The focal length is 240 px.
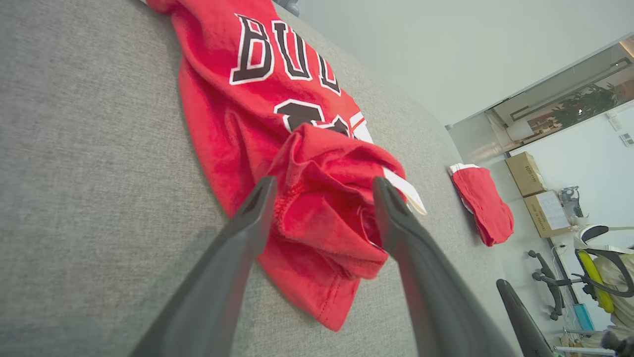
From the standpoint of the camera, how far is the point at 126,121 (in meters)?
0.129

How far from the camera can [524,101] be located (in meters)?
3.180

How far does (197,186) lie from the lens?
0.470 feet

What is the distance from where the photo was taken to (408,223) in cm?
8.1

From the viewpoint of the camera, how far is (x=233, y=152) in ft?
0.510

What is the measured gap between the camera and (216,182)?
0.147 meters

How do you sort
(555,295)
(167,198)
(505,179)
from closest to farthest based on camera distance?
1. (167,198)
2. (555,295)
3. (505,179)

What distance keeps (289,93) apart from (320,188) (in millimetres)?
74

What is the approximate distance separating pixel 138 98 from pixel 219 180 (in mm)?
66

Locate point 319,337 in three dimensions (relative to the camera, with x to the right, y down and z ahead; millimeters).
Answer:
(2, 112, 161)

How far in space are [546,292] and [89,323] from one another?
2992 mm

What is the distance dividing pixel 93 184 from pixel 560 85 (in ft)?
14.400

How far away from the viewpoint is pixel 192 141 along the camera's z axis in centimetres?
15.0

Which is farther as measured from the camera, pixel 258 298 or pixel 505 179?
pixel 505 179

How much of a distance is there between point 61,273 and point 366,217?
14.1 centimetres

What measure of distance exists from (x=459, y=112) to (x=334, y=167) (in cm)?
108.6

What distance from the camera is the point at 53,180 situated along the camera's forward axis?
0.335ft

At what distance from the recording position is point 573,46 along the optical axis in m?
0.727

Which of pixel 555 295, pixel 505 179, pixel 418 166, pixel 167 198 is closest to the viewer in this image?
pixel 167 198

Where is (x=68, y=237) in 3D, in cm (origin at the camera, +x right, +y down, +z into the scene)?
(-10.8, 2.9, 9.9)

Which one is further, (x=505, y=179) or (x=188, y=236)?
(x=505, y=179)

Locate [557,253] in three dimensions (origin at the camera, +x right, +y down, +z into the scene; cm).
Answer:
(249.9, 85.1, 237.5)

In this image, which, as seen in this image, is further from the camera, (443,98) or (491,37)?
(443,98)
